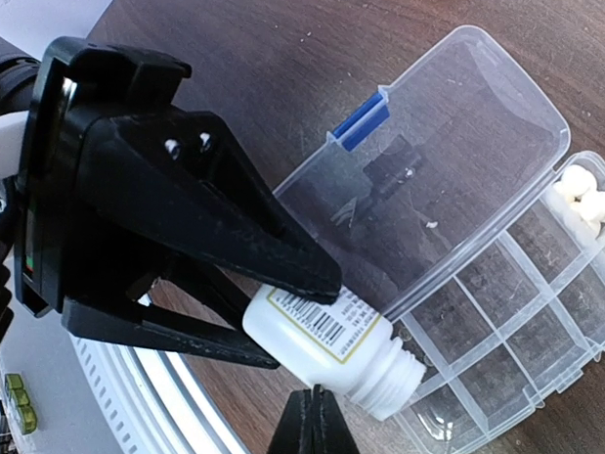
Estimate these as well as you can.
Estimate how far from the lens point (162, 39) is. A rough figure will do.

About 25 cm.

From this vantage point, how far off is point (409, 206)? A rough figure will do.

About 14 cm.

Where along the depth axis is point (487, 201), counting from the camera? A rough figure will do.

About 12 cm.

